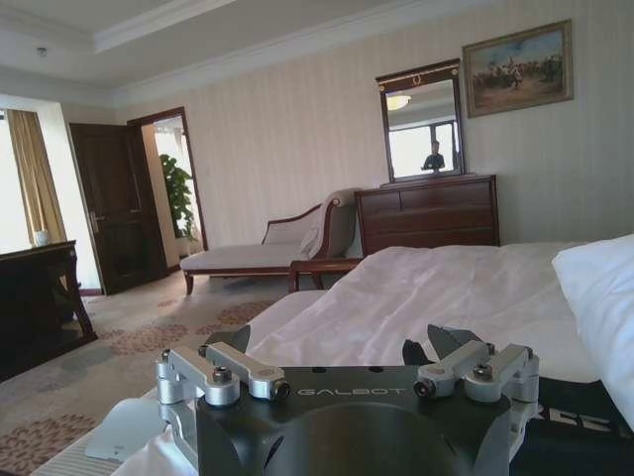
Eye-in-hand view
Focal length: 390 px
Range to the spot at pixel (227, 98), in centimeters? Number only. 424.6
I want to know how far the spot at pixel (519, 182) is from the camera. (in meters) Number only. 3.341
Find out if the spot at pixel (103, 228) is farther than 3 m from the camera yes
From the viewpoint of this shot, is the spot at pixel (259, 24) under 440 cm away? yes
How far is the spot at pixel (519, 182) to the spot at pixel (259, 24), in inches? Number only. 105.3
